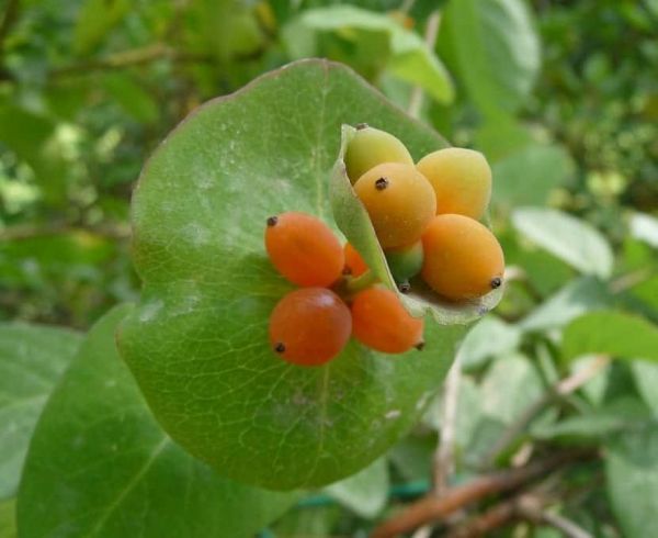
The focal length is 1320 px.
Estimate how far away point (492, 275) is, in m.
0.131
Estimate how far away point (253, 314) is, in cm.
15.5
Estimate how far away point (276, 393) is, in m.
0.156
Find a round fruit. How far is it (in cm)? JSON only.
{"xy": [397, 202], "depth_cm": 12.8}
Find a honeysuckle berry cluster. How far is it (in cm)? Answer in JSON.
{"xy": [408, 245], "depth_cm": 13.3}
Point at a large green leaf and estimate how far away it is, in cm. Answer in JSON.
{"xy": [244, 288], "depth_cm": 15.5}
